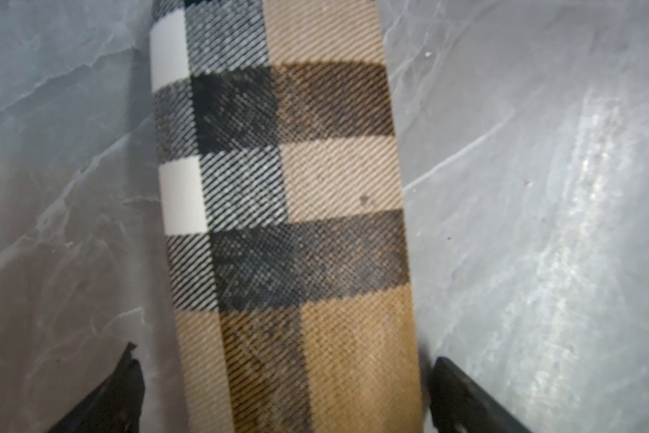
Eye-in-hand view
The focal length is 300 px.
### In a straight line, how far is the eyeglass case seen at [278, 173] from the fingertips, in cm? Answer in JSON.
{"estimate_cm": 6}

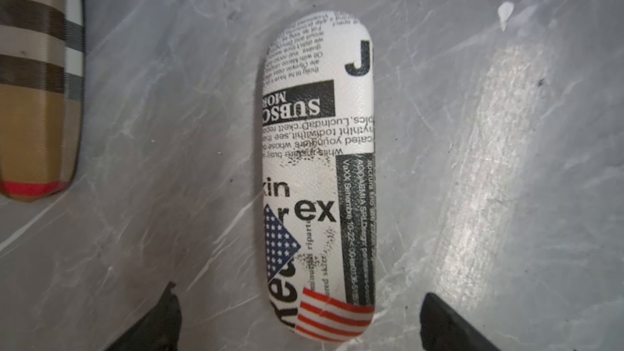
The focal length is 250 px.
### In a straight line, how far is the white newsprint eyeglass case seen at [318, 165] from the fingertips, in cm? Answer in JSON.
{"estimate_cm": 6}

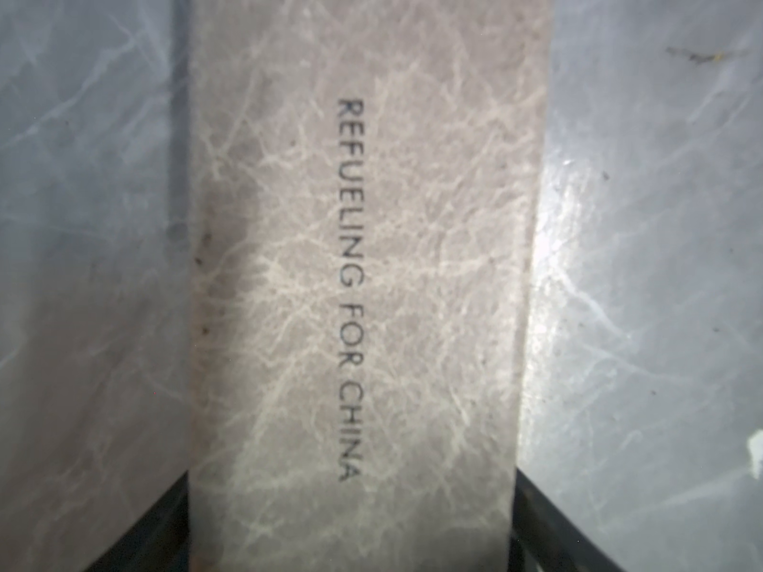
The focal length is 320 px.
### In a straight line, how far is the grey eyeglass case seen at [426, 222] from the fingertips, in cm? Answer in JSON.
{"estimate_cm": 7}

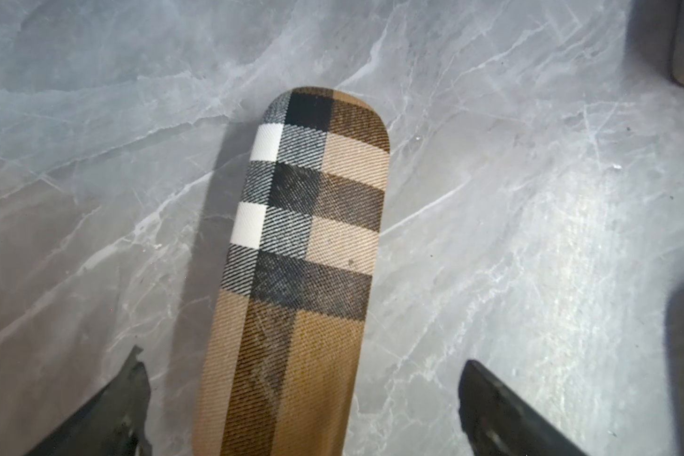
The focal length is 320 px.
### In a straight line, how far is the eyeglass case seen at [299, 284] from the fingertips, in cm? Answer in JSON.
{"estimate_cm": 3}

